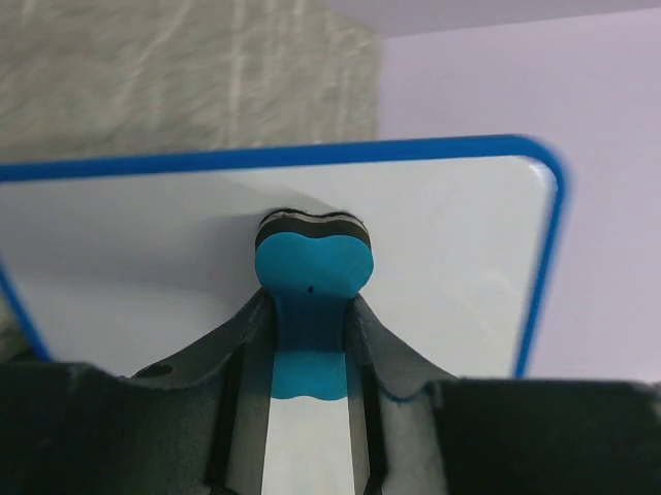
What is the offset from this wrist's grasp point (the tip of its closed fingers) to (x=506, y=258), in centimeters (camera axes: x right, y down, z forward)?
(7.2, -1.5, 0.1)

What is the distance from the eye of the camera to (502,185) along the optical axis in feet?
0.443

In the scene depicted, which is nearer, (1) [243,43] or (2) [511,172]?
(2) [511,172]

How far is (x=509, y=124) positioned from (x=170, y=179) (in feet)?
1.919

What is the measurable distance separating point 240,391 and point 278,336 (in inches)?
2.23

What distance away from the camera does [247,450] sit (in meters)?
0.089

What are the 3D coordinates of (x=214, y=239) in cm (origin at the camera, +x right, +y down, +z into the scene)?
(-4.3, -0.4, 15.1)

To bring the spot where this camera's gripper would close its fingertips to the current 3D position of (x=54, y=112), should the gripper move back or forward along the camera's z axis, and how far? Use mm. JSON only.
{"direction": "forward", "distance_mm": 42}

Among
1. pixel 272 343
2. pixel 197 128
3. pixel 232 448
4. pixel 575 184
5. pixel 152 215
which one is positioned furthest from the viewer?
pixel 575 184

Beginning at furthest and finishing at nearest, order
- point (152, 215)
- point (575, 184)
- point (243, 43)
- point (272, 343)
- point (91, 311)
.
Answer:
point (575, 184) → point (243, 43) → point (91, 311) → point (152, 215) → point (272, 343)

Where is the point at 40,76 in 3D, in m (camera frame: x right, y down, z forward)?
(-0.133, -0.080, 0.184)

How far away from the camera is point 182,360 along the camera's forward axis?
8.2 centimetres

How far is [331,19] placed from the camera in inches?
17.35

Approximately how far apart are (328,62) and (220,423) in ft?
1.473

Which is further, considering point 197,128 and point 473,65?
point 473,65

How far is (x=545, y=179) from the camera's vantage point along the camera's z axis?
13.5 centimetres

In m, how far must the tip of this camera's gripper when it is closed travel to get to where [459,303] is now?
0.058

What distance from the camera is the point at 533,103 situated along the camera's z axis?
57.6 cm

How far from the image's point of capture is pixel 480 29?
0.574m

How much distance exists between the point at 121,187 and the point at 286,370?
3.43 inches

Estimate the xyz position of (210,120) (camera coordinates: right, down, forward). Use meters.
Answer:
(-0.085, -0.093, 0.289)

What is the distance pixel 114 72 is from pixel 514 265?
22.3 centimetres

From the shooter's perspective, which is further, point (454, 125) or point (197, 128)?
point (454, 125)

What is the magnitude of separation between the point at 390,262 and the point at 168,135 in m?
0.181

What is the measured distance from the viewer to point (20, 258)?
0.519 ft

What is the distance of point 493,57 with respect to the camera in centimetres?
57.8

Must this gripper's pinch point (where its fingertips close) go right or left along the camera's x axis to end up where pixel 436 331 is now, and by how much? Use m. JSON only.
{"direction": "right", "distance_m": 0.050}
